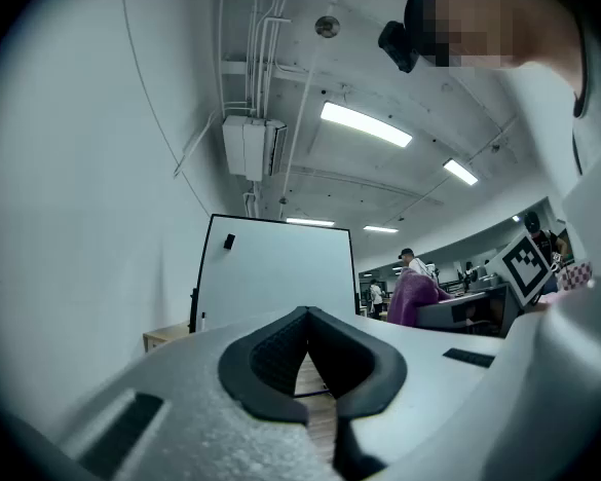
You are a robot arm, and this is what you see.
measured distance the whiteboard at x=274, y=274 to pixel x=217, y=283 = 40 centimetres
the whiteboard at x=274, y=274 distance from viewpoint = 110 centimetres
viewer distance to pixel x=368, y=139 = 213 centimetres
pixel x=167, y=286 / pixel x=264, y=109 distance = 212 centimetres
